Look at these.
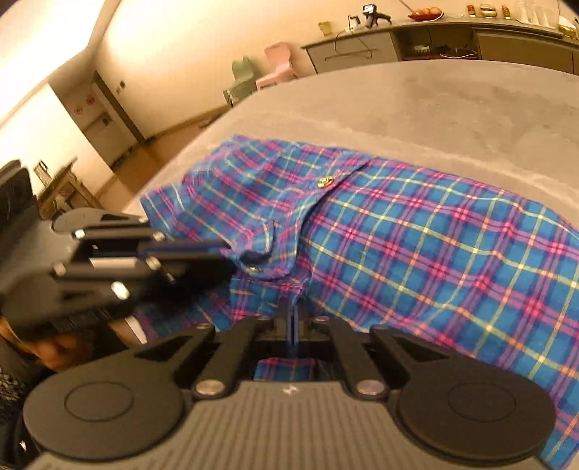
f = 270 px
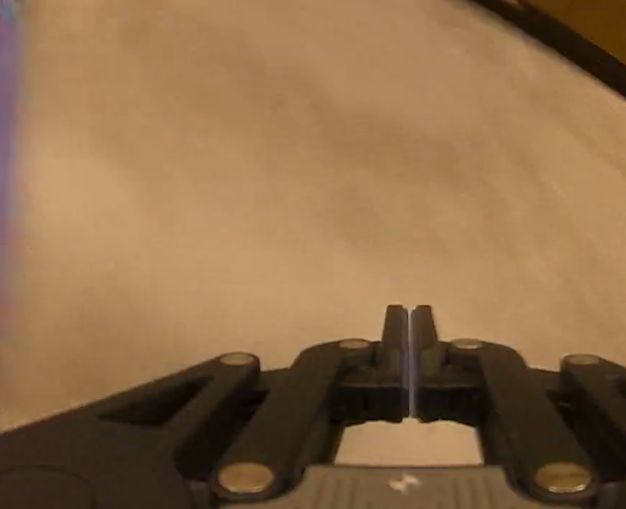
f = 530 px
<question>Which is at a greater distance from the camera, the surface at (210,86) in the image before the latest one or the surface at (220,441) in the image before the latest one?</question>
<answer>the surface at (210,86) in the image before the latest one</answer>
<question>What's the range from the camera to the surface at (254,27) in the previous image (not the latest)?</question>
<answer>186 cm</answer>
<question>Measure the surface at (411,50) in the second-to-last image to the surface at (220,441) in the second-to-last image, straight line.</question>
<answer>204 cm</answer>
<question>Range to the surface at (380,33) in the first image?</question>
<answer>121 cm</answer>
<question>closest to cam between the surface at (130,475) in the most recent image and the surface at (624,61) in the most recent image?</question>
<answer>the surface at (130,475) in the most recent image</answer>
